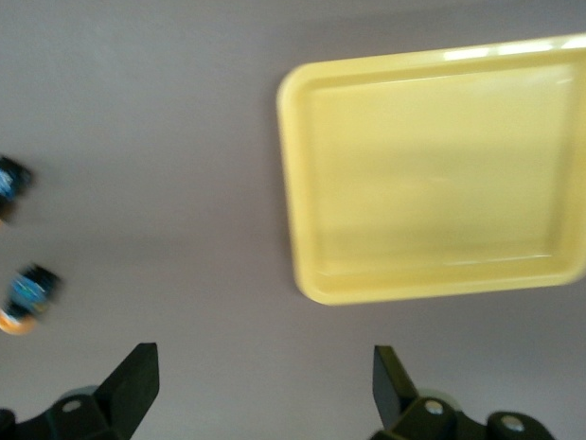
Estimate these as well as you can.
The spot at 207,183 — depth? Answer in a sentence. The range from the camera to the spot at 207,183 is 410 mm.
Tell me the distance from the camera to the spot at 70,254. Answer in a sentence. From where the picture was taken, the spot at 70,254 is about 441 mm away.
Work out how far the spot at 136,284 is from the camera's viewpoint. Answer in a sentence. The estimated depth of the spot at 136,284 from the camera is 451 mm.
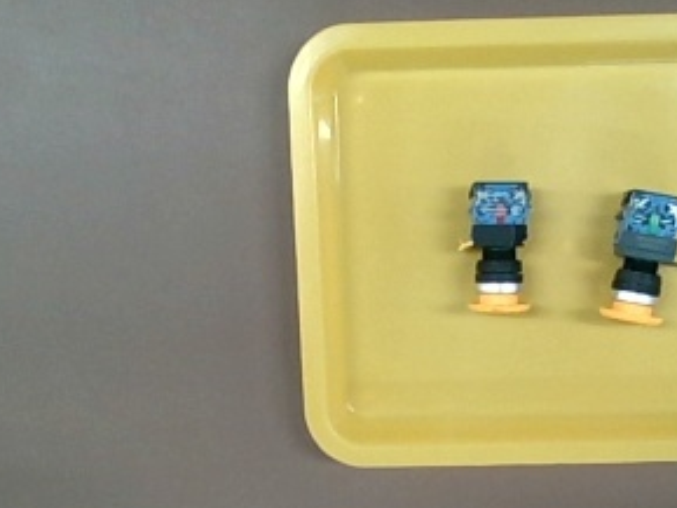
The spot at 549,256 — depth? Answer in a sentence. The range from the camera to the spot at 549,256 is 558 mm.
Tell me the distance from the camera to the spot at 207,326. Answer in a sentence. From where the picture was taken, the spot at 207,326 is about 584 mm away.
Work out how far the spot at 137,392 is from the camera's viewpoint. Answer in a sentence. The estimated depth of the spot at 137,392 from the camera is 593 mm.
